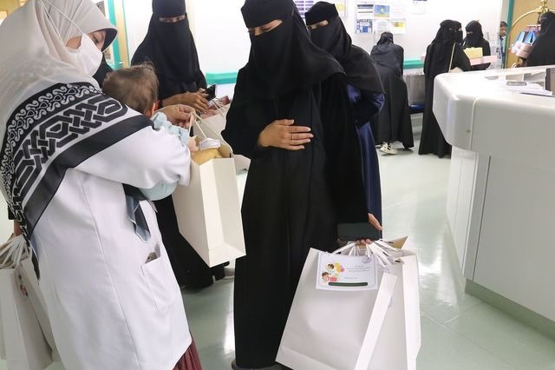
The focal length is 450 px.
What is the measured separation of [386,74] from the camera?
17.8 ft

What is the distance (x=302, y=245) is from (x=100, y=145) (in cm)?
91

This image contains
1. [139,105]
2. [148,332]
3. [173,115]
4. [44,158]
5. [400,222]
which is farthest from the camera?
[400,222]

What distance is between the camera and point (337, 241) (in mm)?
1694

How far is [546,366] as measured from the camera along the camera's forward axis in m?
1.89

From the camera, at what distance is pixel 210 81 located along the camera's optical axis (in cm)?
499

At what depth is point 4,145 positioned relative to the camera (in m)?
1.00

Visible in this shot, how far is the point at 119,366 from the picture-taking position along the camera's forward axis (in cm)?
108

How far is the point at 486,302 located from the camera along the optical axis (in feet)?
7.73

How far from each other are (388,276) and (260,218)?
520 millimetres

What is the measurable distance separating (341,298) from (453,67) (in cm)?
459

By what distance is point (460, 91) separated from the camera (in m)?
2.27

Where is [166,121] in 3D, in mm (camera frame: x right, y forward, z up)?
(-286, 1168, 164)

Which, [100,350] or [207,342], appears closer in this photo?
[100,350]

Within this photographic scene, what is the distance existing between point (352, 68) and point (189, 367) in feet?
4.22

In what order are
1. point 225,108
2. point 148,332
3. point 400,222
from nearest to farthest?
point 148,332 → point 225,108 → point 400,222

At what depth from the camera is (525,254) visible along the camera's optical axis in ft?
6.88

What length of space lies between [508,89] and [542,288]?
0.98 m

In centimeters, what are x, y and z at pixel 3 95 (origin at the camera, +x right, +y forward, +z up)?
(-62, 101, 20)

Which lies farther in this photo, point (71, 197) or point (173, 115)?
point (173, 115)

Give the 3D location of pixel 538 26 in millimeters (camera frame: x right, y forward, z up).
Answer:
(2761, 4963, 1675)

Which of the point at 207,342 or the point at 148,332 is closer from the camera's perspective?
the point at 148,332

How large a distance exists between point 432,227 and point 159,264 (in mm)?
2666
